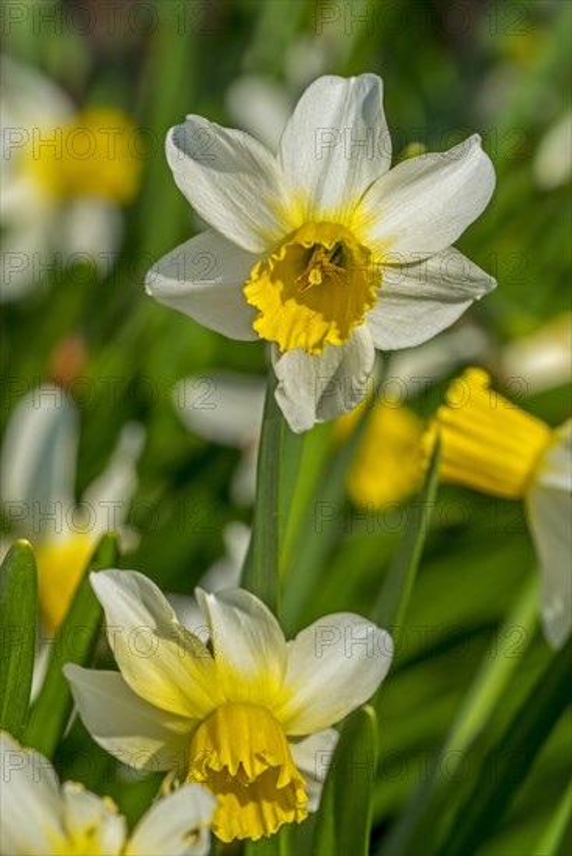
What's the overall length of the white petal near (155, 646)? Use m. Reply in plain English. Roughly 0.037 m at its longest.
0.1 m of clearance, enough for the pale yellow daffodil near (228, 696)? Yes or no? yes
Work out how far the pale yellow daffodil near (228, 696) is from the camera's viewpoint. Use m. Reply in plain English. I'd estimate 0.463 m.
Would a 0.02 m slot accommodate the daffodil stem near (270, 498) widthwise? Yes or no? yes
Between the daffodil stem near (270, 498) and the white petal near (155, 646), how far is it? Use m. Reply in plain English. Best guess: 0.041 m.
